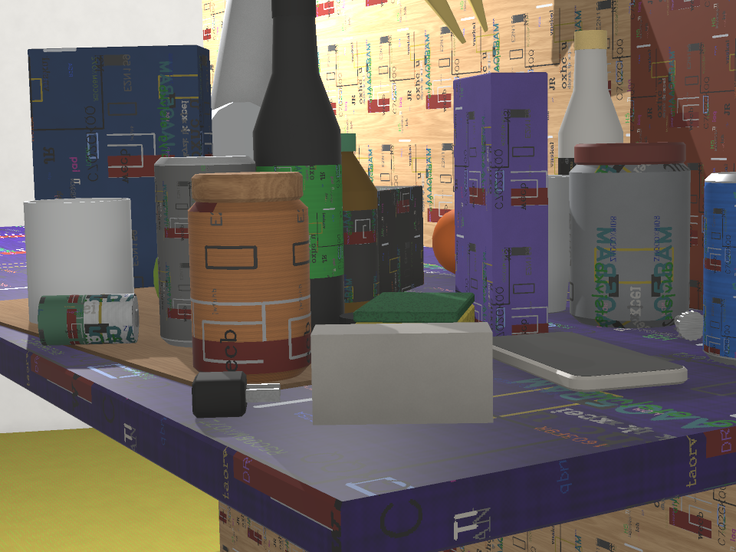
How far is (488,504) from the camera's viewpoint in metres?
0.482

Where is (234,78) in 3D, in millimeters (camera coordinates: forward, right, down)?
(1351, -148, -219)

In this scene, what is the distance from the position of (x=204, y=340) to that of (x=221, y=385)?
0.082 m

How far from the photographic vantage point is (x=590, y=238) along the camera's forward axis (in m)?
0.851

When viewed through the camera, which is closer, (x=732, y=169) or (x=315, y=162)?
(x=315, y=162)

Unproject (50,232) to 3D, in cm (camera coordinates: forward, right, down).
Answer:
(89.0, -23.2, -3.2)

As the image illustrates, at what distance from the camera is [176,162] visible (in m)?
0.772

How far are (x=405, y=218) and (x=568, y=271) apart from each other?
17.4 centimetres

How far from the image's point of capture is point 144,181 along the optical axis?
1123 millimetres

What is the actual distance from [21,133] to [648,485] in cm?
382.9

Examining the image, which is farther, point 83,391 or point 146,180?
point 146,180

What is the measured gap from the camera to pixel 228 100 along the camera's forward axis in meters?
1.352

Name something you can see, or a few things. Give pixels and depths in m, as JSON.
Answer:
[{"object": "plug", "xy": [228, 394], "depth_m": 0.585}, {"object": "bolt", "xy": [689, 325], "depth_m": 0.789}]

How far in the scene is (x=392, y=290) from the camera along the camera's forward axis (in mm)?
1030

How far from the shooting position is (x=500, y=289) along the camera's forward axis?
2.620ft

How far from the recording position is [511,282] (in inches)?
31.49

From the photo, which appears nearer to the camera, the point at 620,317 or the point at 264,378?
the point at 264,378

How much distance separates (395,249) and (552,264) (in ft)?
0.526
